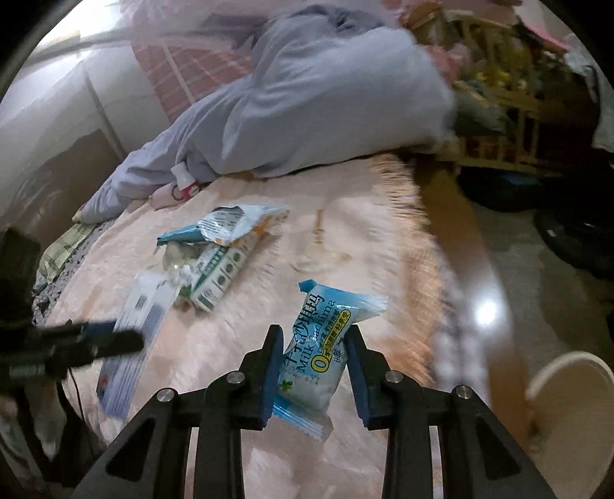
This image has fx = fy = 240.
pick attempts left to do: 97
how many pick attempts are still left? 97 pick attempts
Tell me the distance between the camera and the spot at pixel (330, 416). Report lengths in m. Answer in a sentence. The camera is 0.136 metres from the spot at pixel (330, 416).
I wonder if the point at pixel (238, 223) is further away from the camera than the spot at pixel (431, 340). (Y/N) Y
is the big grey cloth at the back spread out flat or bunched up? bunched up
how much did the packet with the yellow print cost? i can't tell the price of that packet from the photo.
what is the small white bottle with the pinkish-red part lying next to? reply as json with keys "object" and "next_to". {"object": "small white and pinkish-red bottle", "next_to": "big grey bunched-up cloth"}
